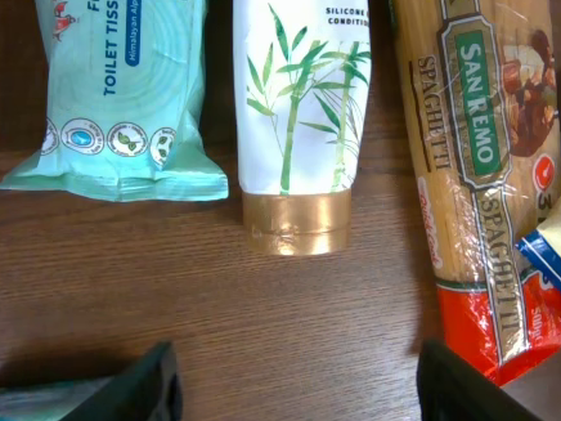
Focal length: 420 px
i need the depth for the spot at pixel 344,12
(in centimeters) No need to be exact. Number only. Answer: 16
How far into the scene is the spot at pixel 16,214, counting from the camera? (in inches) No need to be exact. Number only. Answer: 7
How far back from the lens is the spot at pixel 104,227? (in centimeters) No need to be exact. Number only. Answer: 20
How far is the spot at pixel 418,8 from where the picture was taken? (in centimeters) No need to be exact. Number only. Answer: 19
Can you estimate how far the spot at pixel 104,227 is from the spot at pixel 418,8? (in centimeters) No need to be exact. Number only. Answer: 18
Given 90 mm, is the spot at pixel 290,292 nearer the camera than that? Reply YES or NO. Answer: NO
